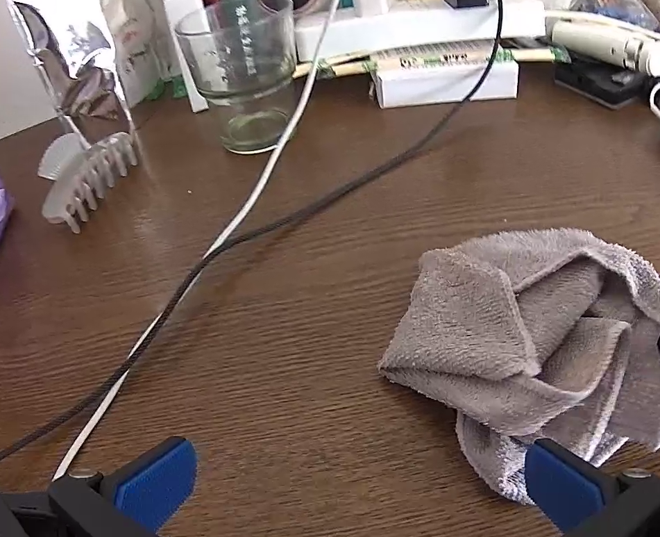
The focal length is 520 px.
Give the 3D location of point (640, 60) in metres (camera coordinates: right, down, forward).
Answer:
(0.269, -0.191, 0.374)

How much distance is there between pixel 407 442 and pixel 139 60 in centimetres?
43.5

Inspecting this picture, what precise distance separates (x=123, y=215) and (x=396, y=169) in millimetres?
196

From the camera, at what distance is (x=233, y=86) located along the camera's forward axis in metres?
0.342

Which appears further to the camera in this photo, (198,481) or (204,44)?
(204,44)

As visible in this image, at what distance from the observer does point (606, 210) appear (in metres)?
0.297

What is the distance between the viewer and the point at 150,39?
0.469m

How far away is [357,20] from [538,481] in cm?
39.2

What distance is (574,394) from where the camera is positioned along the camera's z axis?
15.9cm

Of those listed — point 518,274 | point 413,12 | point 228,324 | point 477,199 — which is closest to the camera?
point 518,274

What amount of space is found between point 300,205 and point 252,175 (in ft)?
0.180

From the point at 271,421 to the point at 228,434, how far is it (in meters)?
0.021

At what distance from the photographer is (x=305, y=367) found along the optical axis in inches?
9.65

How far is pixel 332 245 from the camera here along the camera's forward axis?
11.93 inches

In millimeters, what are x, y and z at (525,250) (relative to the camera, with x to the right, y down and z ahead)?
(80, -8, 204)

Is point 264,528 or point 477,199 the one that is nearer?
point 264,528

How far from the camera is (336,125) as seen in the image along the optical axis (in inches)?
15.78

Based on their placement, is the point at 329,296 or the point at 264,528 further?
the point at 329,296

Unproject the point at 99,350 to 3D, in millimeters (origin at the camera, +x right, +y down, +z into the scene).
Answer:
(-130, 44, 270)

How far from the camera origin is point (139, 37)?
45.3 cm

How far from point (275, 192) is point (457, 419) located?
0.202 meters

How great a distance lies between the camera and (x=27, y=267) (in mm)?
336

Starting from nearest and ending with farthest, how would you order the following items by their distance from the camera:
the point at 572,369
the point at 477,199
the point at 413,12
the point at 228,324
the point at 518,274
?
the point at 572,369 → the point at 518,274 → the point at 228,324 → the point at 477,199 → the point at 413,12
